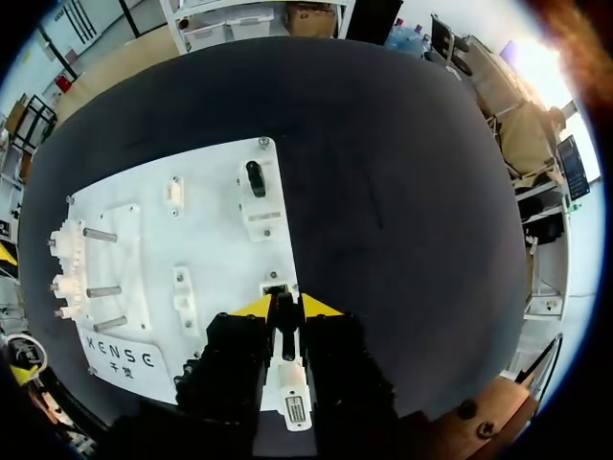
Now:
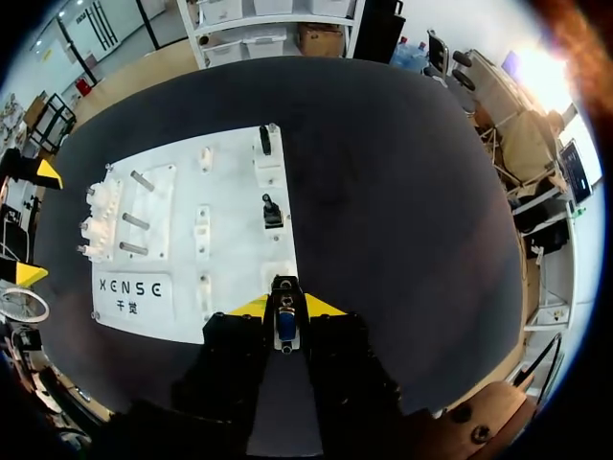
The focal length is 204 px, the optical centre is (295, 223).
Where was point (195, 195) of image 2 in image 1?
[168, 250]
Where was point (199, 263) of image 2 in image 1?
[188, 336]
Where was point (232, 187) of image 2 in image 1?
[214, 239]
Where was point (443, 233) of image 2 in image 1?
[466, 272]
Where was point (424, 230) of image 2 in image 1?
[449, 274]
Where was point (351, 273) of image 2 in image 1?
[369, 338]
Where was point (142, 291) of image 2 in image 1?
[132, 359]
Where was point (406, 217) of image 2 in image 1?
[432, 261]
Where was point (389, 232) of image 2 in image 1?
[413, 284]
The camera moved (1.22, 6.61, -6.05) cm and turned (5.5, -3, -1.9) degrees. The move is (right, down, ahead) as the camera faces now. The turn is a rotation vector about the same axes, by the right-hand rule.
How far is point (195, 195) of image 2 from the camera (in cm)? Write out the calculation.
Match in image 1: (168, 250)
Lens distortion: too large to triangulate
Estimated depth ≈ 21.2 cm
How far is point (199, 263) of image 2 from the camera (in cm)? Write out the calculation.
Match in image 1: (188, 336)
Lens distortion: too large to triangulate
Estimated depth ≈ 19.1 cm
